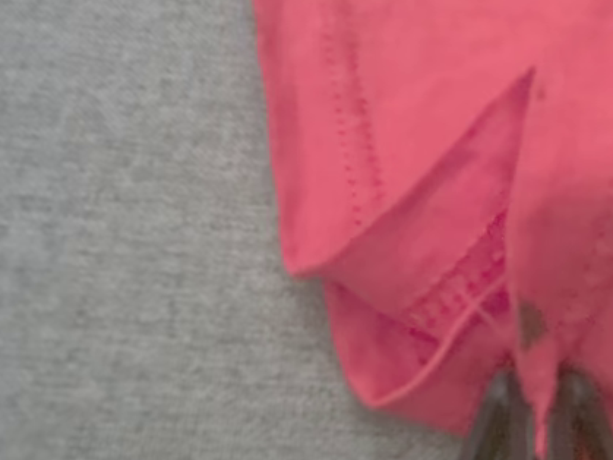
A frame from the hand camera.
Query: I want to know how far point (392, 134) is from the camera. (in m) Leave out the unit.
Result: 0.122
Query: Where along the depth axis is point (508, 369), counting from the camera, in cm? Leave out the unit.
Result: 9.3
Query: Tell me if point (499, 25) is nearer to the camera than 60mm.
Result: no
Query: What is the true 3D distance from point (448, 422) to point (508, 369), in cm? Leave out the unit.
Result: 1.2
